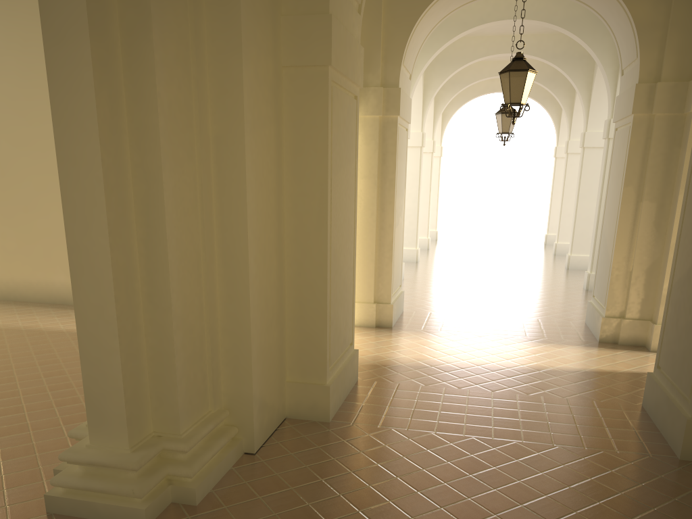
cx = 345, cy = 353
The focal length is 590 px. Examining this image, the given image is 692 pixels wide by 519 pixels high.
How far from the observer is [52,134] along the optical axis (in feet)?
36.8

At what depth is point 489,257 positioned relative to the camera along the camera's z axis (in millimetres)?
20728

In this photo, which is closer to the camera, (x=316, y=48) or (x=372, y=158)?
(x=316, y=48)

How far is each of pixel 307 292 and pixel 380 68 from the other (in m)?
5.29

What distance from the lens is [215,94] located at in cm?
485

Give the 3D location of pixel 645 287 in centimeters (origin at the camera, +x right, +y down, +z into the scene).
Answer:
(480, -107, 951)

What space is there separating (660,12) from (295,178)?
6538 millimetres

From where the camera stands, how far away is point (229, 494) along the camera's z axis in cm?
498

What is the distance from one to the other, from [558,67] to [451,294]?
27.3 ft

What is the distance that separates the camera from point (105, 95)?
4.02 m

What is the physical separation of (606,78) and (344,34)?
33.5ft

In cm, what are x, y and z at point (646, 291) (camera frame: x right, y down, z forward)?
(483, -100, 952)

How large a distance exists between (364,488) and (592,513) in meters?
1.87

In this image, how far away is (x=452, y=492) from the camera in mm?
5056

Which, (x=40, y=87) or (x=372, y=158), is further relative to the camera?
(x=40, y=87)

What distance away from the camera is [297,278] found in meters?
6.16

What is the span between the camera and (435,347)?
31.1 feet

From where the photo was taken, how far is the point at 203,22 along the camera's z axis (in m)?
4.67

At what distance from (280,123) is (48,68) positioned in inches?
87.1

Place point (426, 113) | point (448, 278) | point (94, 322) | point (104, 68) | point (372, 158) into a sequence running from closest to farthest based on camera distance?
point (104, 68) → point (94, 322) → point (372, 158) → point (448, 278) → point (426, 113)

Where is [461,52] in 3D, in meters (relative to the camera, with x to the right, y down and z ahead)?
(3.40, -8.85, 17.38)

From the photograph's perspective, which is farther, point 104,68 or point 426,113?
point 426,113

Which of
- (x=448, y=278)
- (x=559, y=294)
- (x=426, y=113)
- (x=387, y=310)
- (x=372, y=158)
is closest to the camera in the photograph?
(x=372, y=158)
